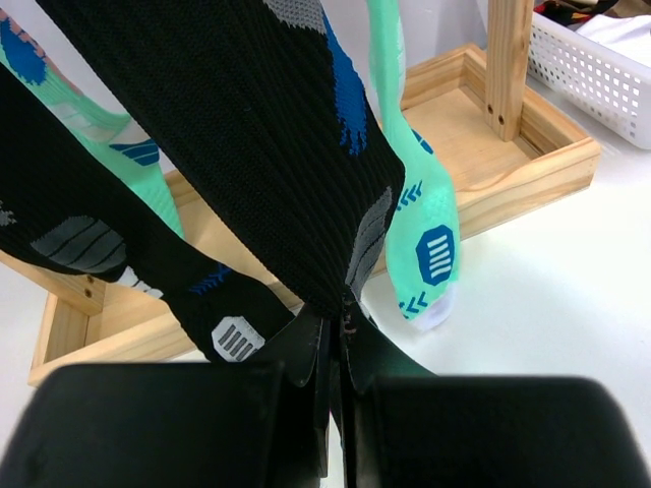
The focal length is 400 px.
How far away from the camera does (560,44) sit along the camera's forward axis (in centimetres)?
37.0

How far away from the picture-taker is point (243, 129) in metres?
0.086

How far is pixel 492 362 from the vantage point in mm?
311

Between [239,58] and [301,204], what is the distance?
0.036m

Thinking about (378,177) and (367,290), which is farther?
(367,290)

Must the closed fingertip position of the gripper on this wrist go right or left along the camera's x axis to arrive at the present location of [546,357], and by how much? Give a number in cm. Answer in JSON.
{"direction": "right", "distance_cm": 16.4}

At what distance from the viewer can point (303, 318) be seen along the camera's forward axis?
0.109 m

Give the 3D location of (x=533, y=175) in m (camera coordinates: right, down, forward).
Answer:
(0.179, -0.061, 0.348)

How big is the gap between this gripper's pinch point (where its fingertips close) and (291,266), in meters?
0.049

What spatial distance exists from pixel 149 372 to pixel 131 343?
1.254 ft

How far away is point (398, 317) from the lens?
35.7cm

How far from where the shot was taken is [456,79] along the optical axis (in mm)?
510

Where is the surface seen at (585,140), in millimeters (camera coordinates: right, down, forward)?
(226, -92, 350)

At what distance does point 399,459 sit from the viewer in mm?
30

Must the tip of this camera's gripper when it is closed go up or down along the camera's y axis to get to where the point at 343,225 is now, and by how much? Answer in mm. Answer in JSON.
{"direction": "up", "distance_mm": 25}

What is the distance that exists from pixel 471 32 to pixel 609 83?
0.283 m

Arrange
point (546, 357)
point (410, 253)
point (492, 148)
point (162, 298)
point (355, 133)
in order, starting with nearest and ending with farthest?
point (355, 133)
point (410, 253)
point (546, 357)
point (162, 298)
point (492, 148)

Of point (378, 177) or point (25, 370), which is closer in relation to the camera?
point (378, 177)

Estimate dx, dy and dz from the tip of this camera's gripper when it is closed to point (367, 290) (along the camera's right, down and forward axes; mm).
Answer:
(35, 25, 233)

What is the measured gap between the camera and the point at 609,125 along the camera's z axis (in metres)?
0.399

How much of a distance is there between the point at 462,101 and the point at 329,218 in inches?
18.16

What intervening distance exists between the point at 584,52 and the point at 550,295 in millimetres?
217

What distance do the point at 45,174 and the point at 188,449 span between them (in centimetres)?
25.3

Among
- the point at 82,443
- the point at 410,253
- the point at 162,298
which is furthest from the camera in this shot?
the point at 162,298

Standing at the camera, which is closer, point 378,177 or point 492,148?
point 378,177

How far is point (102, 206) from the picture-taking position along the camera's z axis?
0.864 feet

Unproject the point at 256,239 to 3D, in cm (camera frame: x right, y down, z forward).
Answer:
(-1.8, -0.1, 9.9)
